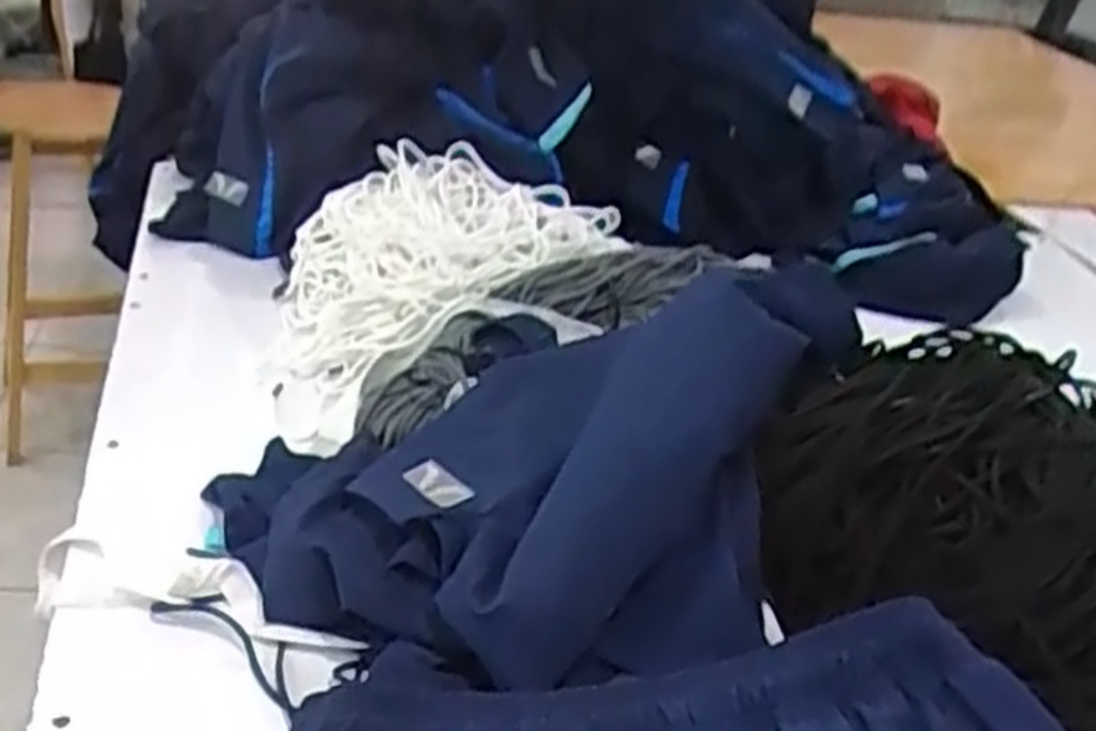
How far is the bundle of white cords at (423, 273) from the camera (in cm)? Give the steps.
Endpoints: (289, 375), (612, 208)
True size ~ 36.2 cm
Size in the image = sqrt((612 - 289)**2 + (375 - 208)**2) = 364 px
Focal length ~ 1140 px
Depth = focal length * true size / size in the image = 1140 * 36.2 / 364 = 113.4 cm
